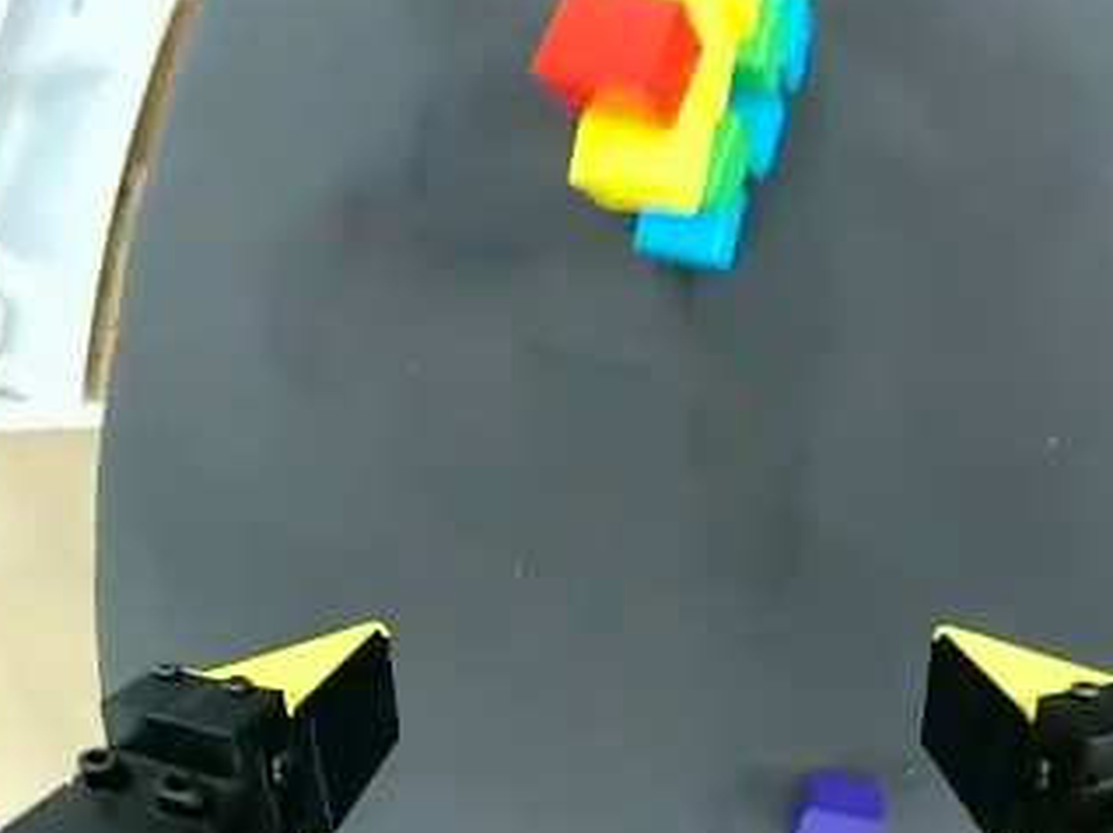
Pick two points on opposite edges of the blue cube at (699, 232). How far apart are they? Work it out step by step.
Actual size ≈ 3.7 cm
Edges: (635, 232), (740, 232)
Size in pixels = 740 − 635 = 105 px
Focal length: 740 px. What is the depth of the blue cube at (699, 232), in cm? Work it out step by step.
Depth = focal length × actual size / size in pixels = 740 × 3.7 / 105 = 26.1 cm
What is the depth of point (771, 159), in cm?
27.3
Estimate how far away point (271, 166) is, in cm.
33.6
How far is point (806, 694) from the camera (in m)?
0.258
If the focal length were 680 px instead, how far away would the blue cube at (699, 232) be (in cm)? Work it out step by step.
Depth = focal length × actual size / size in pixels = 680 × 3.7 / 105 = 24.0 cm
